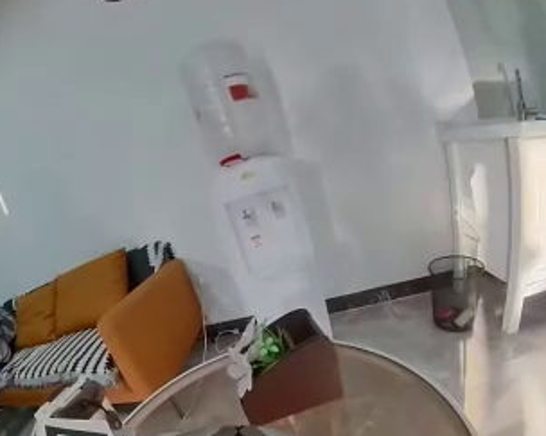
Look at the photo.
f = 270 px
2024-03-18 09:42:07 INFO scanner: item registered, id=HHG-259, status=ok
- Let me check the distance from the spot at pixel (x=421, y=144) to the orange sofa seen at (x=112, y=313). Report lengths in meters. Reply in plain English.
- Around 1.47 m.
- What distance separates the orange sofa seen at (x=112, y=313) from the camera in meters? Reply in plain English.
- Close to 0.79 m.
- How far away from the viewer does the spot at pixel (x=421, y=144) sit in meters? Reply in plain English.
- Estimated at 1.24 m.
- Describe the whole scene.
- A room with pale walls is seen at a tilt, with a white dispenser standing against the wall in the middle. Seating with cushions and a striped throw is on the left, and a dark bin stands beside a white counter on the right. A round table with a brown container and some greenery is in the foreground.
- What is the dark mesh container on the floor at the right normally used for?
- Holding rubbish
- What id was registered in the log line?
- HHG-259
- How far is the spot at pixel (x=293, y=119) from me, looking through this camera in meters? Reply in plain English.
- The spot at pixel (x=293, y=119) sits about 1.24 m away.
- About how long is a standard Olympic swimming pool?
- An Olympic swimming pool is 50 metres long.
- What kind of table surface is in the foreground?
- A round tabletop with a pale rim
